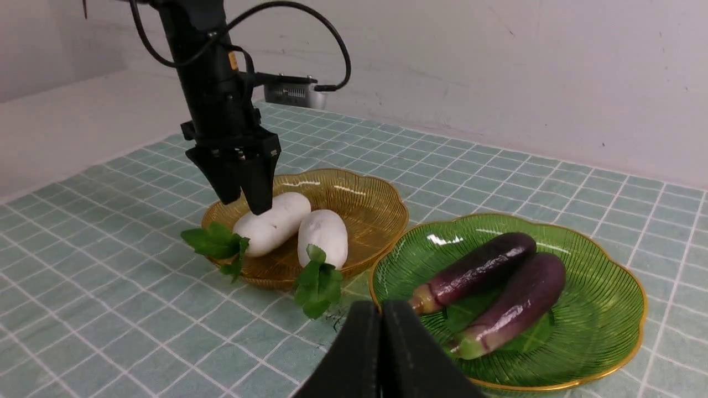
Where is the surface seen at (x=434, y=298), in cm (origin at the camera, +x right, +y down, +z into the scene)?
(6.9, 8.9, 49.3)

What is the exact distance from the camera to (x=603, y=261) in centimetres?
50.6

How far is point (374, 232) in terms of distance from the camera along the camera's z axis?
2.074 feet

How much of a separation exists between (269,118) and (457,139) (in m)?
0.428

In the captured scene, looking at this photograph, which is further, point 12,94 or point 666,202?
point 12,94

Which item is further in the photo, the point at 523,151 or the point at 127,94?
the point at 127,94

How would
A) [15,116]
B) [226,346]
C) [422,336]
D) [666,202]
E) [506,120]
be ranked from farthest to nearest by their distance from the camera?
[15,116] > [506,120] > [666,202] > [226,346] > [422,336]

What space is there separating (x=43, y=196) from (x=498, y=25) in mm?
790

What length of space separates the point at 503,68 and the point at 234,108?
47.4cm

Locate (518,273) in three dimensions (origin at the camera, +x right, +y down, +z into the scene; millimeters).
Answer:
(149, 63, 486)

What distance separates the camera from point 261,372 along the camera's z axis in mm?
461

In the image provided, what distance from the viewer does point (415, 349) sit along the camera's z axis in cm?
9.1

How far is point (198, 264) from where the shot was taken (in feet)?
2.053

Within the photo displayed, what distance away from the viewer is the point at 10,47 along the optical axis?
1.434m

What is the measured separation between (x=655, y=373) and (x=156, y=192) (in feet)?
2.393

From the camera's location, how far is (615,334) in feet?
1.447

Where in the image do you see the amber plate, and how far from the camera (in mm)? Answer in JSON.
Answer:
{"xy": [359, 205], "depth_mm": 675}

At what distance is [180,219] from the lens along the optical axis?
0.736 m
